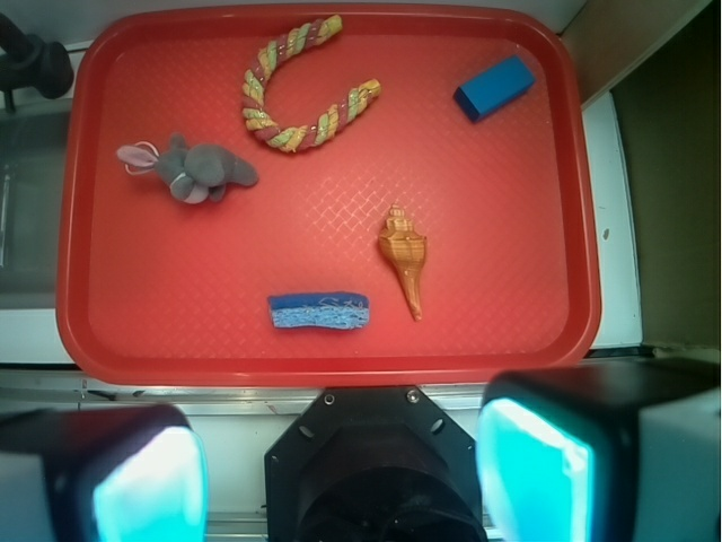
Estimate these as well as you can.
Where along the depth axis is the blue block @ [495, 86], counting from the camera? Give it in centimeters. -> I'd estimate 29.8 centimeters.
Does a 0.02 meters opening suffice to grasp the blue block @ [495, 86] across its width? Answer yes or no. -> no
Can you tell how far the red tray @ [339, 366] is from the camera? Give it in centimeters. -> 27.2 centimeters from the camera.
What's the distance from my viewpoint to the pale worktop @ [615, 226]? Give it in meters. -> Its depth is about 0.304 meters.
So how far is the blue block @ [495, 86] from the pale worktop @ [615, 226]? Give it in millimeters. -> About 156 millimeters.
